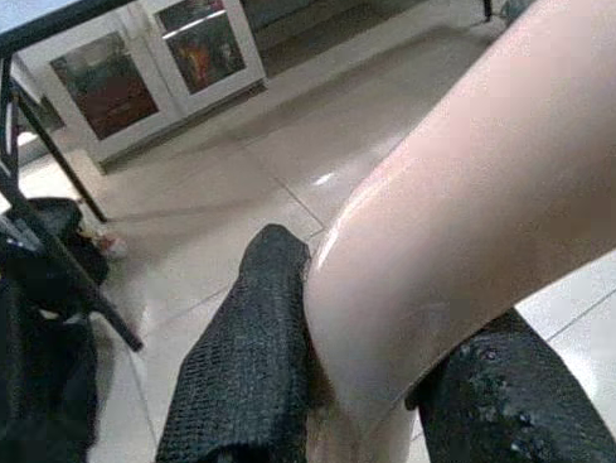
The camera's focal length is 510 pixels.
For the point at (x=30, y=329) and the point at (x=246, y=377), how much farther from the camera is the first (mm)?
~920 mm
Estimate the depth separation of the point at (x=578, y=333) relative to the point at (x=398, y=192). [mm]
~812 mm
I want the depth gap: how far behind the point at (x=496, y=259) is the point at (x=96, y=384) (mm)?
~1026 mm
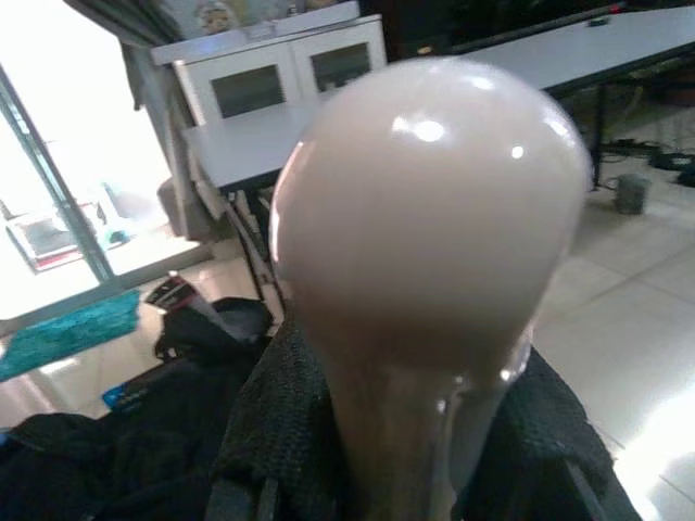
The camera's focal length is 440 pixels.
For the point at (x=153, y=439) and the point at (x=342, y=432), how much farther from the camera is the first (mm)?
~766 mm
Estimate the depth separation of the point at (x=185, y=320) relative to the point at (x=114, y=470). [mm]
~314 mm
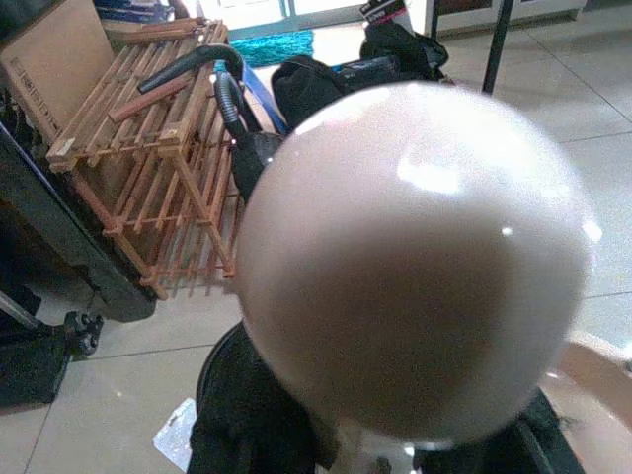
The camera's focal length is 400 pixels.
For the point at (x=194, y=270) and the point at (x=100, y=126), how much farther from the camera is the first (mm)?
~297 mm
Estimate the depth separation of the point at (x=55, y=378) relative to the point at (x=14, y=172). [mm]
~209 mm
